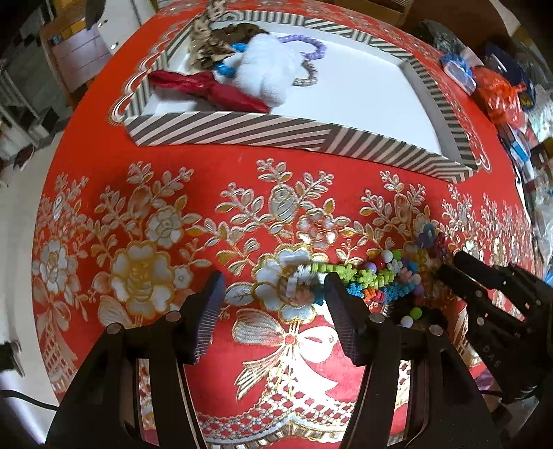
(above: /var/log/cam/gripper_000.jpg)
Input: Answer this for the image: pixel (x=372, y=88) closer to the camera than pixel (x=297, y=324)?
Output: No.
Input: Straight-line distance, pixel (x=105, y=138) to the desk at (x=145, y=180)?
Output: I'd say 79 millimetres.
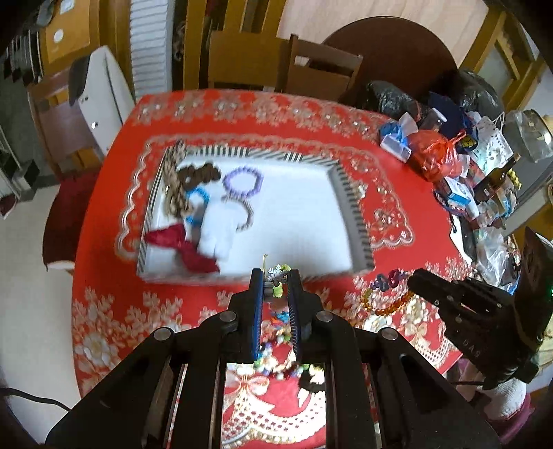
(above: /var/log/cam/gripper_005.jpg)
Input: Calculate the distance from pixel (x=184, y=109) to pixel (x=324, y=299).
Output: They're about 520 millimetres apart.
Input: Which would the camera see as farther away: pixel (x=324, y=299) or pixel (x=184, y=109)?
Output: Pixel (x=184, y=109) is the more distant one.
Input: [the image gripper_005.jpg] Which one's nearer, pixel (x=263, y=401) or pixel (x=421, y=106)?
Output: The closer one is pixel (x=263, y=401).
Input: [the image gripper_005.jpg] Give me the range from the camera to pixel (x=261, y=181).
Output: The depth is 365 millimetres.
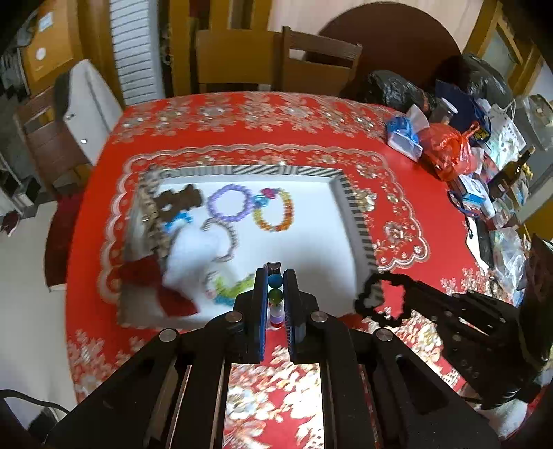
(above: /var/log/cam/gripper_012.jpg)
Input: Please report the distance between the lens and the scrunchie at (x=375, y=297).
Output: 247 millimetres or so.
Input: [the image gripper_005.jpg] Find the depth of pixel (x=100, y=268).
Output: Around 231 millimetres.
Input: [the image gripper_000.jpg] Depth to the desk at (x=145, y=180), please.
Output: The camera is 136 millimetres from the desk at (x=145, y=180).
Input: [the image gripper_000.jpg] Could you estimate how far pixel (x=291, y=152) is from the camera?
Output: Pixel (x=291, y=152) sits about 155 millimetres away.
